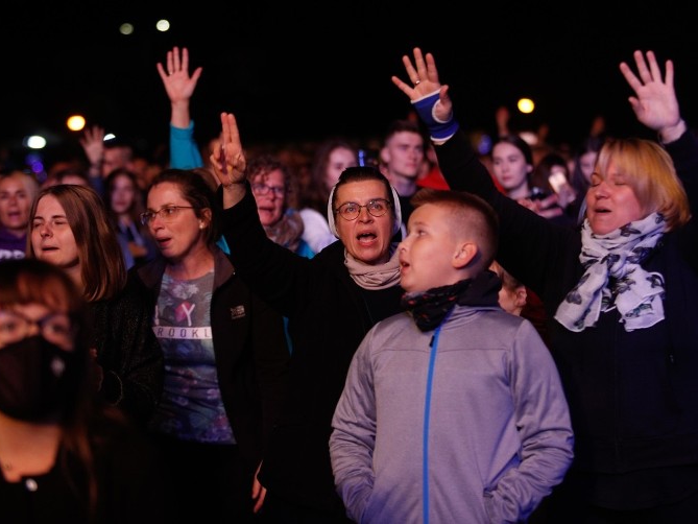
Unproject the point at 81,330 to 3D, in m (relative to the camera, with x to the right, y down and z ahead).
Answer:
(-0.70, 0.18, 2.86)

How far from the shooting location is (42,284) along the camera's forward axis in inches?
110

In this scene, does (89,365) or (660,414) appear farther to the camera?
(660,414)

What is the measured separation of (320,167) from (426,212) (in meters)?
4.52

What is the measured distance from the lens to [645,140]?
432 centimetres

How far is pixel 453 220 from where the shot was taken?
151 inches

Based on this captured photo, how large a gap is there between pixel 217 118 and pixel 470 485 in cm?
1371

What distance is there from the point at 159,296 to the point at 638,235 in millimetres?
2370

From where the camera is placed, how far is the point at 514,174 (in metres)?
7.95

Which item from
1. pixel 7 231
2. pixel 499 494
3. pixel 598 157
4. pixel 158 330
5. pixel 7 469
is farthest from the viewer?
pixel 7 231

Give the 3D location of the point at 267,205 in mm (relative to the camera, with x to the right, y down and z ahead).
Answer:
(-498, -348, 6645)

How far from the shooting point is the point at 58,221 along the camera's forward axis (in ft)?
15.2

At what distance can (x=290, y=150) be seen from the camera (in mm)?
15977

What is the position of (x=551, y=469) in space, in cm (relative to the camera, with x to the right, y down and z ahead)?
(65, 66, 347)

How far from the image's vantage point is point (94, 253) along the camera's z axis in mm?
4576

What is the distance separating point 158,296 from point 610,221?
89.5 inches

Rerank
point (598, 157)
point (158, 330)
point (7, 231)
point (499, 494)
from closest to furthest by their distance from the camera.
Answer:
point (499, 494)
point (598, 157)
point (158, 330)
point (7, 231)

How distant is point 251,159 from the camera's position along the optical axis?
7109mm

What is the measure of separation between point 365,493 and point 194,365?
1.69m

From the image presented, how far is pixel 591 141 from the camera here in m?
8.90

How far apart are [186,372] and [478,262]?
1.83 m

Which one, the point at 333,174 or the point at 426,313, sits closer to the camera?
the point at 426,313
